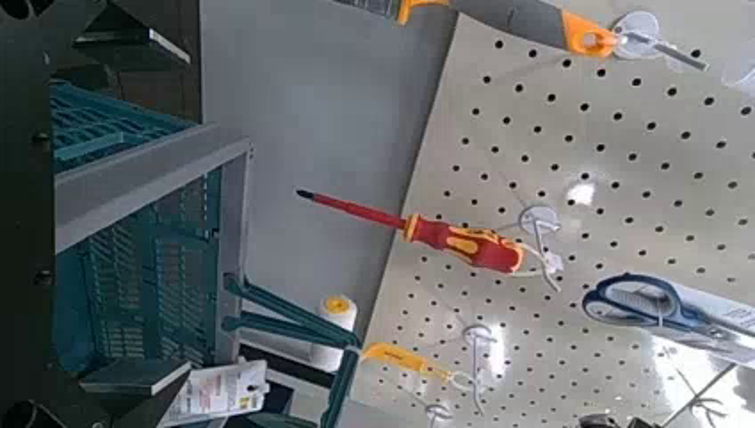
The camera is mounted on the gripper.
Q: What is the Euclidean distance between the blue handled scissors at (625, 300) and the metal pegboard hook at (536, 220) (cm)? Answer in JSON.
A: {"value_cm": 10.9}
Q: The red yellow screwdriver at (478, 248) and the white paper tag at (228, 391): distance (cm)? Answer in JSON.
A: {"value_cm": 27.0}
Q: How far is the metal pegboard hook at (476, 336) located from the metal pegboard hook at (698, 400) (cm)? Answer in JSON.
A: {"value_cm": 27.0}
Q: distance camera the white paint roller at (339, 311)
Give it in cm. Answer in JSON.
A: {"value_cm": 44.9}
